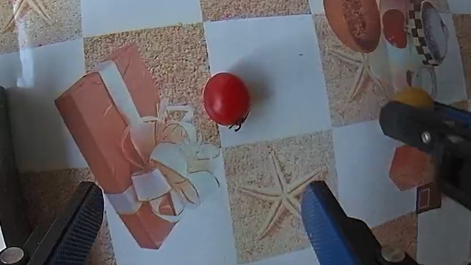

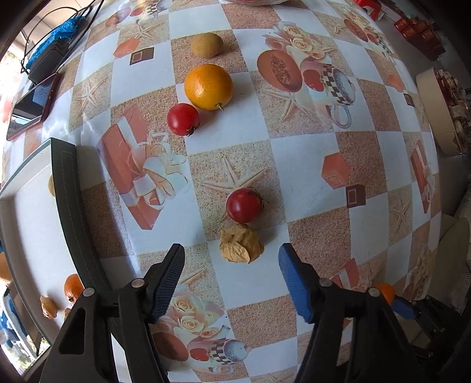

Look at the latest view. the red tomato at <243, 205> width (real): 0.9 in
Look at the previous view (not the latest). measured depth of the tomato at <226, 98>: 5.8 in
